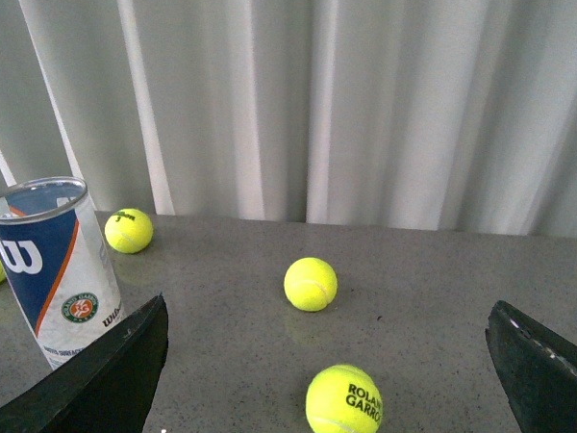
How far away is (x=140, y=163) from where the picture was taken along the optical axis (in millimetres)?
706

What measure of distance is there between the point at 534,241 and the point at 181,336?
0.59 meters

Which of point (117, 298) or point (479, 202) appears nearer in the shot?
point (117, 298)

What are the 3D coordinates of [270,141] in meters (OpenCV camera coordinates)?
(-0.029, -0.120, 0.621)

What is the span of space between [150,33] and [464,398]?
0.61m

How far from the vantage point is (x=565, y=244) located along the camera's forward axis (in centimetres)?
63.5

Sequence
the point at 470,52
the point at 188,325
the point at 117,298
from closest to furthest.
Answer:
1. the point at 117,298
2. the point at 188,325
3. the point at 470,52

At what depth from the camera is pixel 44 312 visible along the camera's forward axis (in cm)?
30.5

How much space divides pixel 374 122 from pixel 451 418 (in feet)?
1.40

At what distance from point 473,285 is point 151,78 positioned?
0.56 m

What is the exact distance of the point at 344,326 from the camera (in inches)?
18.51

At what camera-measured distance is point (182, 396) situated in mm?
385

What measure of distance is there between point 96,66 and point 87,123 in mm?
95

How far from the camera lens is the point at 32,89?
0.64 metres

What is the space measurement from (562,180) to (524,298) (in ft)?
0.83

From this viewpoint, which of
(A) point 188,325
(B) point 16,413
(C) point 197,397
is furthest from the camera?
(A) point 188,325

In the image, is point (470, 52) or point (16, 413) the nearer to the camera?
point (16, 413)

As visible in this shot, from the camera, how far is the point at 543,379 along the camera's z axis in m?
0.08

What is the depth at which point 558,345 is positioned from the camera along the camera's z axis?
0.257ft

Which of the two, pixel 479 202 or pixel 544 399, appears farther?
pixel 479 202

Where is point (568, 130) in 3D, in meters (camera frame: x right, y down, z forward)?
(0.431, -0.132, 0.583)

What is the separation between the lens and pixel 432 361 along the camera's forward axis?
42.4 cm

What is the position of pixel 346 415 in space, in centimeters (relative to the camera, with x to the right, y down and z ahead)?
(4.7, 15.9, 30.2)
